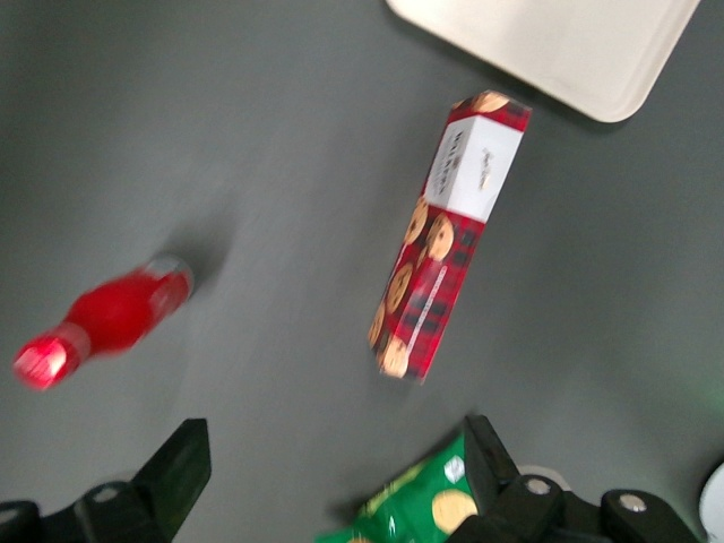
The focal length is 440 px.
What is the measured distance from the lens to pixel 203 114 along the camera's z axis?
1.200ft

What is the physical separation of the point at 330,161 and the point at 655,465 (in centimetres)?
48.8

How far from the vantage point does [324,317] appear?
0.417 m

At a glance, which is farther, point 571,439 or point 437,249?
point 571,439

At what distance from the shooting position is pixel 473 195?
1.037 feet

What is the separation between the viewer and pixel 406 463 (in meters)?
0.460

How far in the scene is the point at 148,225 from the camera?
383 millimetres

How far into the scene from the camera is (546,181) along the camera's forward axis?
409 mm

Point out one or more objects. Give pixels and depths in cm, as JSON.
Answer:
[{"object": "green bag", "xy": [414, 506], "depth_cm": 44.2}, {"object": "counter", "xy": [250, 148], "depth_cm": 37.5}]

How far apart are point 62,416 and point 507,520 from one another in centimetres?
45.4

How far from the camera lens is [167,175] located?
1.230 feet

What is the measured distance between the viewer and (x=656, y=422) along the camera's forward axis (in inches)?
18.91

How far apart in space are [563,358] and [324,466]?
273 mm

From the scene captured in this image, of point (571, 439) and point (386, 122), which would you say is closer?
point (386, 122)

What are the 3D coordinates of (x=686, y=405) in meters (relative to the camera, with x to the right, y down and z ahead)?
(0.352, 0.141, 0.479)

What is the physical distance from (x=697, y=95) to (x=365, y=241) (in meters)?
0.327

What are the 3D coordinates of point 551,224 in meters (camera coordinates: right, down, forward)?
(0.178, -0.051, 0.419)
